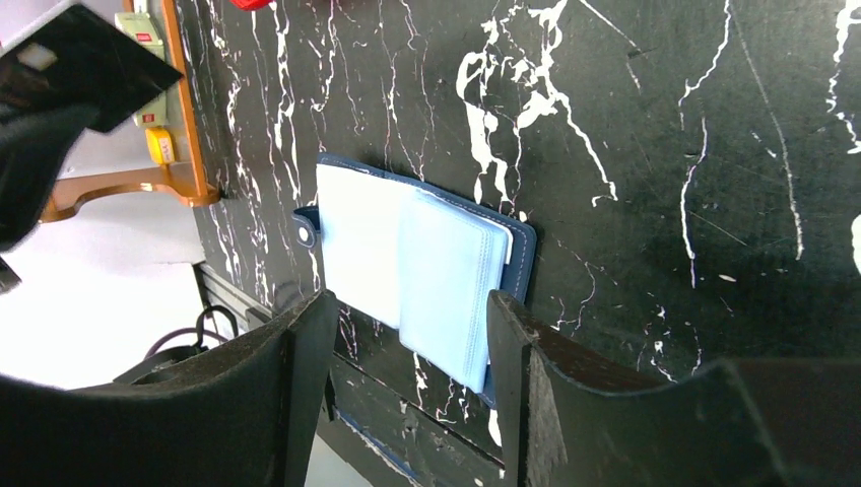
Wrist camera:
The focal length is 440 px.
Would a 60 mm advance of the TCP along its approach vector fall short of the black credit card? Yes
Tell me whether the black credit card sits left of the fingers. Yes
